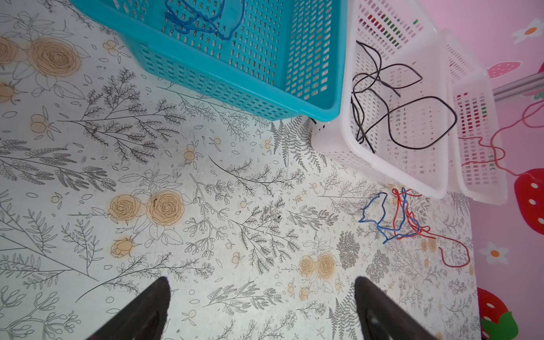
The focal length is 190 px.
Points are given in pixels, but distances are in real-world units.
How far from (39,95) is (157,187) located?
13.6 centimetres

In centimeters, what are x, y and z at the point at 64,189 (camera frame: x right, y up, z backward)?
(-19.7, -0.9, -18.8)

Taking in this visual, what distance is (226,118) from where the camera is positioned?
273 millimetres

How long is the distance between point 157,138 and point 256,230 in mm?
170

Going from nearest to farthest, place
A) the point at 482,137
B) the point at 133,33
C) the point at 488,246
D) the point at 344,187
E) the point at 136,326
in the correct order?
the point at 136,326
the point at 133,33
the point at 344,187
the point at 482,137
the point at 488,246

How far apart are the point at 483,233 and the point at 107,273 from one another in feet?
3.141

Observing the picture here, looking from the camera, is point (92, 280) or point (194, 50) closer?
point (194, 50)

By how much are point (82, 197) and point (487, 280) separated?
3.267ft

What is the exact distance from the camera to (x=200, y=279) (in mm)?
233

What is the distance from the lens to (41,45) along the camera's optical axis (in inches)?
7.59

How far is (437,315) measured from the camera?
1.480 ft

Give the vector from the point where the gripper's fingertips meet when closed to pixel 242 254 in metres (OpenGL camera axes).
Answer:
(-0.029, -0.045, -0.165)

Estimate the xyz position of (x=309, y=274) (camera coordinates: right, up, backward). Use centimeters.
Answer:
(7.2, -14.2, -30.3)

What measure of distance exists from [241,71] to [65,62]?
191 mm

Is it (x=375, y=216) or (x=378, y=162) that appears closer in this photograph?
(x=378, y=162)

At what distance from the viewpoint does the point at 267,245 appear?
0.277 m

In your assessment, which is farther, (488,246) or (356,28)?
(488,246)

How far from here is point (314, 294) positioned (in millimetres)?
303

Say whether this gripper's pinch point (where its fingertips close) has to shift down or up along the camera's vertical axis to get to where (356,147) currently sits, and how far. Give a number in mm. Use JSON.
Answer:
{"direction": "up", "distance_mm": 85}

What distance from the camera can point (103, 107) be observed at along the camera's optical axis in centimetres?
21.0

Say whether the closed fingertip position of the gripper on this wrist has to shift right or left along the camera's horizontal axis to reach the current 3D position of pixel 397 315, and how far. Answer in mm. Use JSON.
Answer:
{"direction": "right", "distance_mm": 44}

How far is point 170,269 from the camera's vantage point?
0.721 feet

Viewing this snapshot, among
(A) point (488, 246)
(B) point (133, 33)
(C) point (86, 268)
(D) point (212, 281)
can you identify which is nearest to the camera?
(B) point (133, 33)

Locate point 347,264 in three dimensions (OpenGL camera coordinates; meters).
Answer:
(0.150, -0.144, -0.342)

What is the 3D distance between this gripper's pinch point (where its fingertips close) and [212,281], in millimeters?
172

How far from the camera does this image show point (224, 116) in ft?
0.890

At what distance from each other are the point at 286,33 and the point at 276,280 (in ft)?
1.242
